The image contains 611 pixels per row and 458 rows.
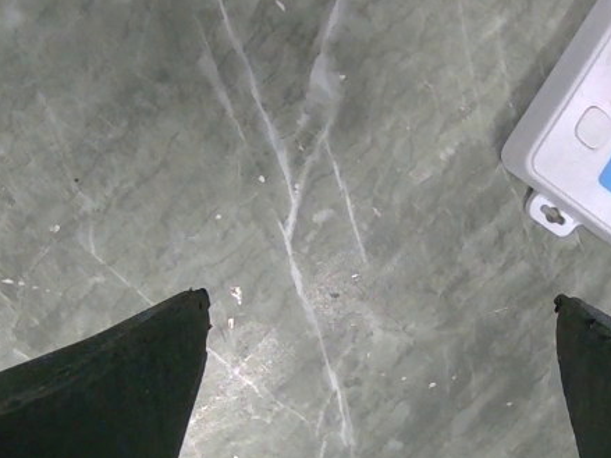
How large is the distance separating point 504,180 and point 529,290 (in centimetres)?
5.6

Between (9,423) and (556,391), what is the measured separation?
0.899 ft

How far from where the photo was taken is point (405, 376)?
27.8 centimetres

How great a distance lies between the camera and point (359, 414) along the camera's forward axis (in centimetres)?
27.9

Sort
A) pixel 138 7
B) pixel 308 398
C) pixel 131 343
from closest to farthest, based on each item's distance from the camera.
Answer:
pixel 131 343 → pixel 138 7 → pixel 308 398

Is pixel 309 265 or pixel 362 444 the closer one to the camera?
pixel 309 265

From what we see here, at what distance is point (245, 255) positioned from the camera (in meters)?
0.256

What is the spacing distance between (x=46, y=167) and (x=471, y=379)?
0.204 meters

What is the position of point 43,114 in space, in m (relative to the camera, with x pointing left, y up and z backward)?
(0.093, 0.041, -0.235)

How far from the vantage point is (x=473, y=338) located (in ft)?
0.914

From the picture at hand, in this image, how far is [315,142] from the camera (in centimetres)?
24.9

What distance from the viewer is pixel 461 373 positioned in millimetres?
282

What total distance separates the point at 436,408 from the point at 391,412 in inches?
0.88

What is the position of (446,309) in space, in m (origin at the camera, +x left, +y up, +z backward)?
(-0.066, -0.038, -0.273)

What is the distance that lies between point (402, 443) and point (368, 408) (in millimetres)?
27

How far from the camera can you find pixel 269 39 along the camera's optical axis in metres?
0.238

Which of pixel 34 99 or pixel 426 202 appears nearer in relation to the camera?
pixel 34 99

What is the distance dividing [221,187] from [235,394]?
91 mm

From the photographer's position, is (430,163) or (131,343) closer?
(131,343)

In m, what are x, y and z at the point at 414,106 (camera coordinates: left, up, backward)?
(-0.046, 0.052, -0.251)

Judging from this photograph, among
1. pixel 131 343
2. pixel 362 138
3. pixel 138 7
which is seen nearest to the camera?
pixel 131 343

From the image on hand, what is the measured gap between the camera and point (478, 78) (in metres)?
0.251

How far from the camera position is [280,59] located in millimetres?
240
